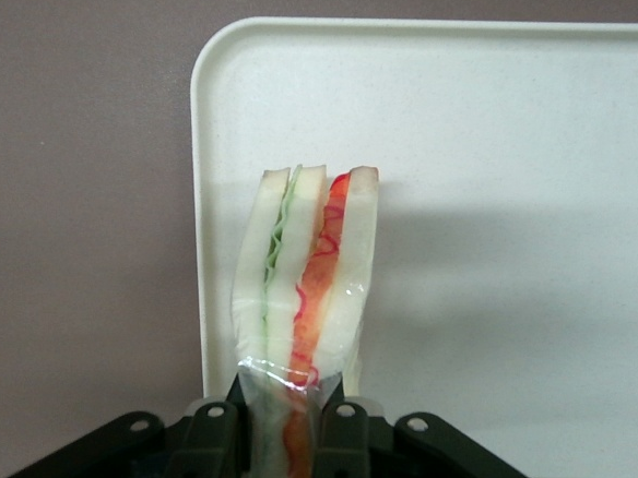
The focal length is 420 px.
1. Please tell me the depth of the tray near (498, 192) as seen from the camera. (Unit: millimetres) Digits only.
215
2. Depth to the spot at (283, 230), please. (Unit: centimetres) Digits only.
15.0
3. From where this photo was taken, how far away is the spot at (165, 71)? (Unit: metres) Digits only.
0.212
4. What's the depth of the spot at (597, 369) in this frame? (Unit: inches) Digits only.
9.1
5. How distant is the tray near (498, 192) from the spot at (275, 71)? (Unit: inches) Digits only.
5.0
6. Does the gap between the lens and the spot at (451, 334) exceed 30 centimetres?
No
